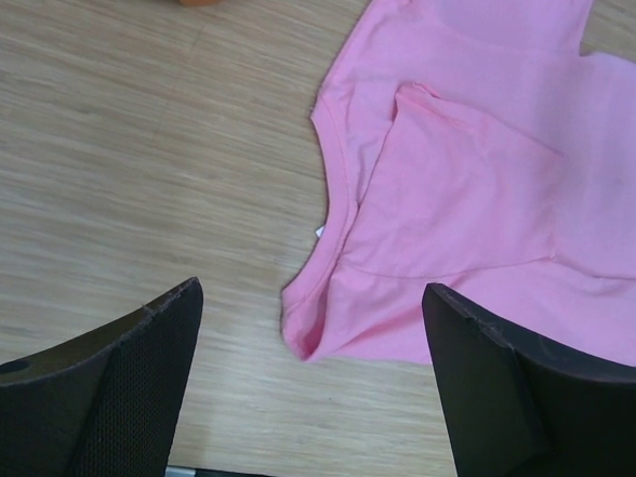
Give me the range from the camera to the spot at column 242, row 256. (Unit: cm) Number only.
33.5

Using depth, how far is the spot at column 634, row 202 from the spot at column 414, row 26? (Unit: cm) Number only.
28.8

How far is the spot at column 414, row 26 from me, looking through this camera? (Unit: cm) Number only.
37.3

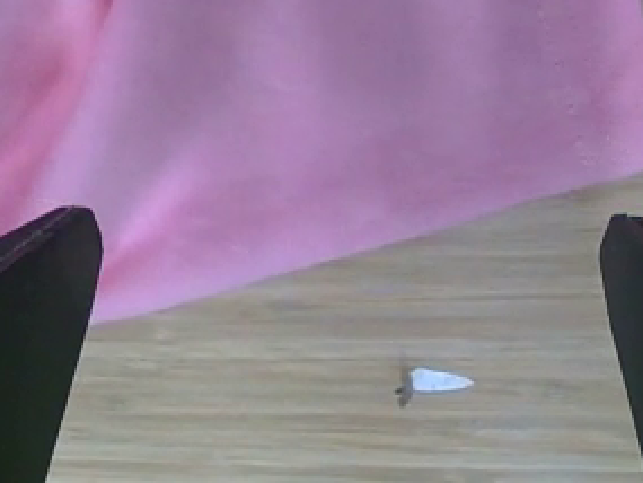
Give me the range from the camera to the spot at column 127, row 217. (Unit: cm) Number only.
22.9

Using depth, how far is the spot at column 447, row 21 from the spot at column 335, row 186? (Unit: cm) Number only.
4.8

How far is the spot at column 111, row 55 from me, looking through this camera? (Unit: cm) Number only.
21.0

